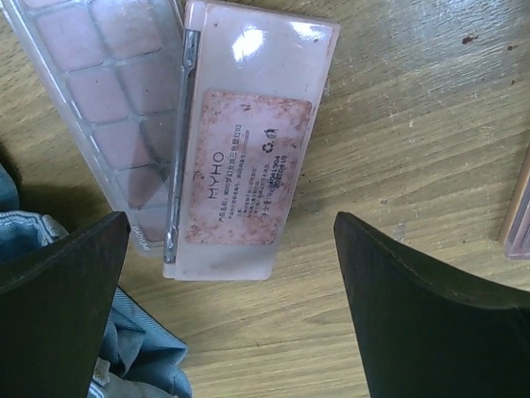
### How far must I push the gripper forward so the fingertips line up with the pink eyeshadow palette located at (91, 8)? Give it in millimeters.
34

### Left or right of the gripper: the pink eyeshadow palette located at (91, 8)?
left

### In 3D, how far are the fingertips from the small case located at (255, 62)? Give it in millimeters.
65

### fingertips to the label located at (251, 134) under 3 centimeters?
No.

